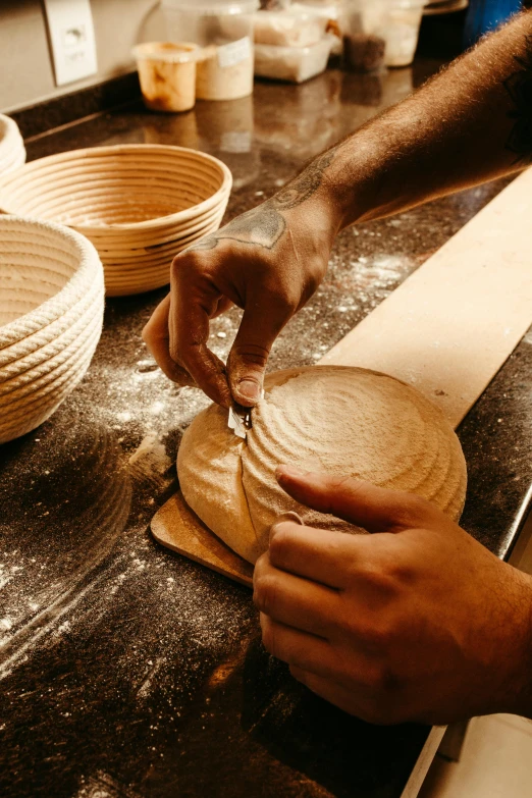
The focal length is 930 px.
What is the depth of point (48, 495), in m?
0.774
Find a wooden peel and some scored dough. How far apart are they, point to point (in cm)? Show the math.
Wooden peel: pixel (197, 540), depth ≈ 73.7 cm
Scored dough: pixel (318, 441), depth ≈ 73.9 cm
Gap across the image ≈ 12.4 cm
Depth gap = 73.9 - 73.7 = 0.2 cm
Distance = √(gap across the image² + depth gap²) = √(12.4² + 0.2²) = 12.4 cm
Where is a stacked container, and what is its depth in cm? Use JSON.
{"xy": [290, 45], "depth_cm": 165.9}
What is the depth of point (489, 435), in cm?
82.8
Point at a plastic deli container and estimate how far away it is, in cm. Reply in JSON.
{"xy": [293, 60], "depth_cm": 166.7}
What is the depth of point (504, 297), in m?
1.011
